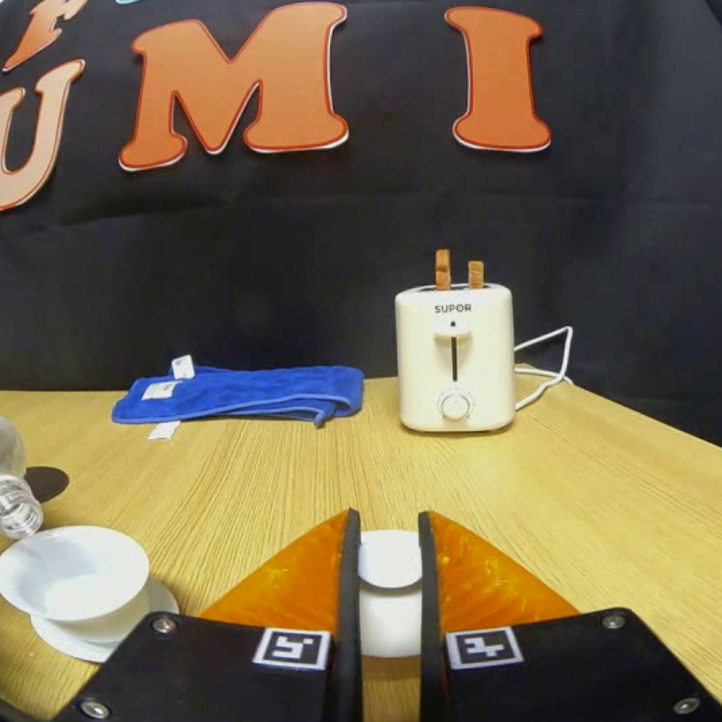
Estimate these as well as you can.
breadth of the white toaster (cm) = 12
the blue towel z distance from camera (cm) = 56
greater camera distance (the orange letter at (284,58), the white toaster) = orange letter
